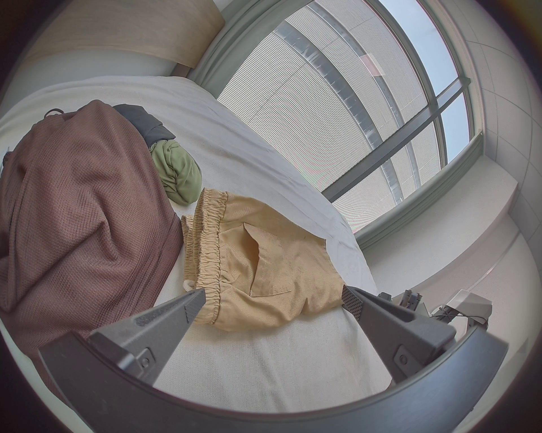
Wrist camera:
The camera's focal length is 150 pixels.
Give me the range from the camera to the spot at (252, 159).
548 millimeters.
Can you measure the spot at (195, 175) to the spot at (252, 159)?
355 millimeters.
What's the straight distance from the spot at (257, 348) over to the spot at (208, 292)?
127 millimeters.
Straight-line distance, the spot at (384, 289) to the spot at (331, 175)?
1559 millimeters.
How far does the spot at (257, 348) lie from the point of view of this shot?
166 millimeters.
